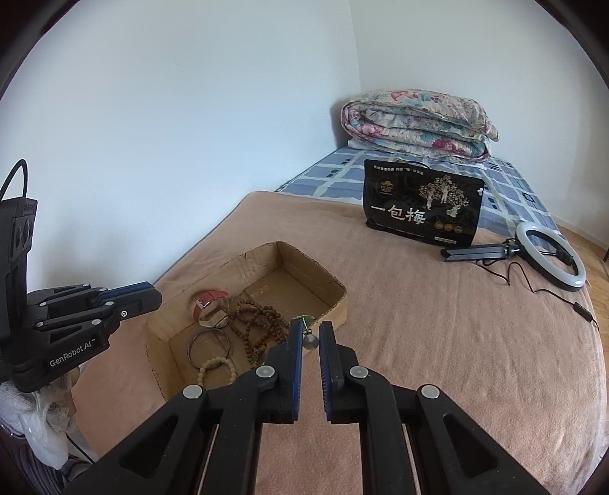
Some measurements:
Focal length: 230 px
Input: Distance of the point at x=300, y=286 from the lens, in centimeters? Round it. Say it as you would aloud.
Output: thirty-eight centimetres
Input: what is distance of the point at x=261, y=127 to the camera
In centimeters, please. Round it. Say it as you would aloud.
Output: sixty-one centimetres
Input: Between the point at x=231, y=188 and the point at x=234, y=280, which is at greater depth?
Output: the point at x=231, y=188
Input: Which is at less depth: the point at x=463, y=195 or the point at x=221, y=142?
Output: the point at x=463, y=195
